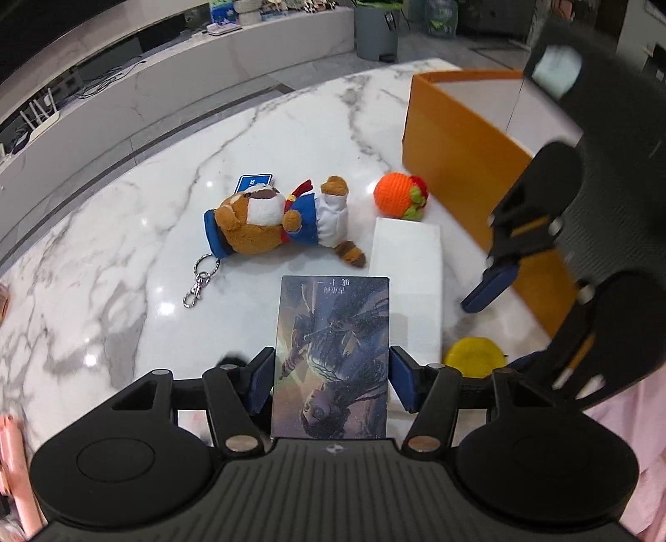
1. Point to the book, then give the depth in millimeters. Don't guess: give "None" if it isn't shown.
(333,355), 125 millimetres
2. I want to know how far the table at (124,267) is from the camera. Roughly is fine. Don't guess: give "None" if it isn't shown.
Its depth is about 276 millimetres.
3. Find the distance between the point at (153,350) and the camera. Roughly is fine.
Estimated at 232 millimetres.
